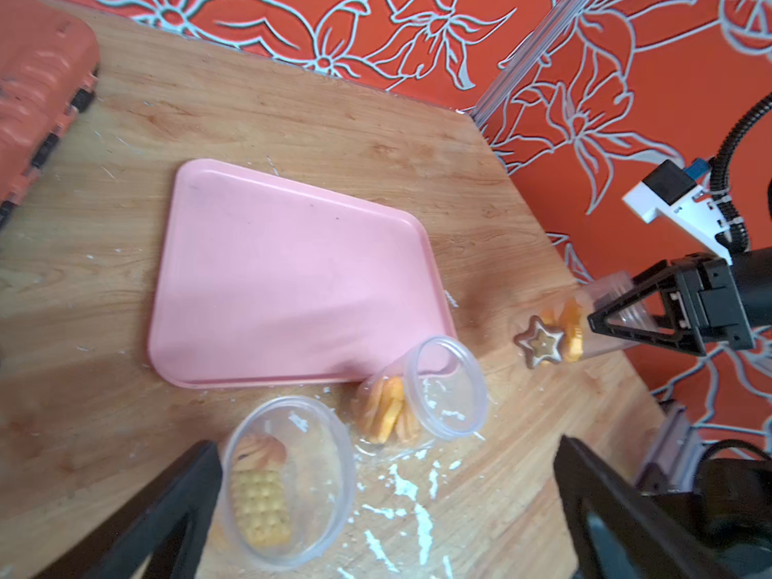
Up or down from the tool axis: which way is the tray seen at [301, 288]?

down

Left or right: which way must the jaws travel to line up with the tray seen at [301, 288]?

left

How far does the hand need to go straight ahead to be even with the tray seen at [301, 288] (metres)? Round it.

0.24

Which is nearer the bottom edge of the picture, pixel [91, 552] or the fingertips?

pixel [91, 552]

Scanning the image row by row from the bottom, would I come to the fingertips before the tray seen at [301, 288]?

yes

